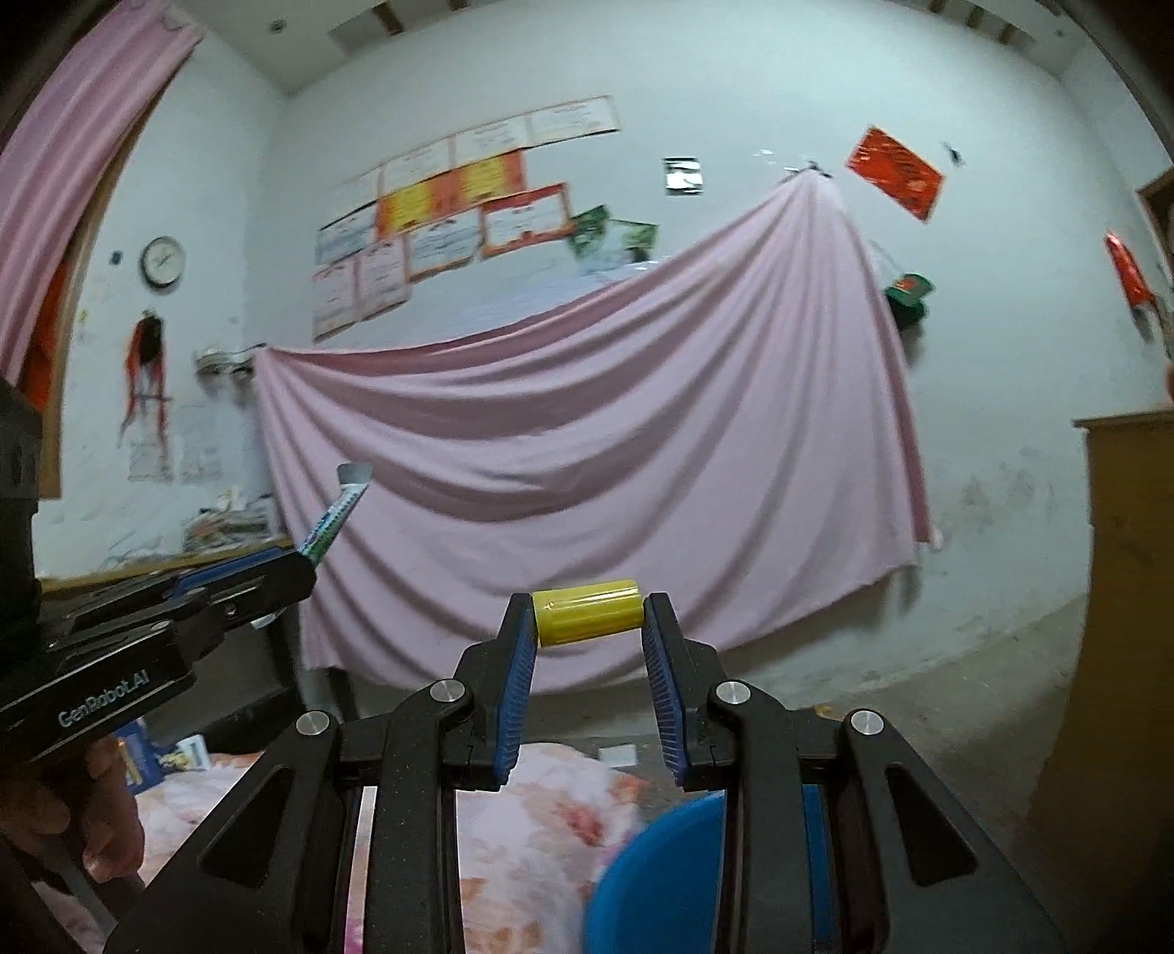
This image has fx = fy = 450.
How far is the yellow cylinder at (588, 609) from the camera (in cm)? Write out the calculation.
Actual span ≈ 1.4 cm
Endpoints: (585, 585), (593, 638)
Span in pixels = √((593 - 585)² + (638 - 585)²) = 54 px
Distance = focal length × actual span / span in pixels = 450 × 1.4 / 54 = 11.7 cm
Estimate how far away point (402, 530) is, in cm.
113.5
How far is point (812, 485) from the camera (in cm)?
97.0
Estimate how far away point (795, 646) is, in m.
1.053
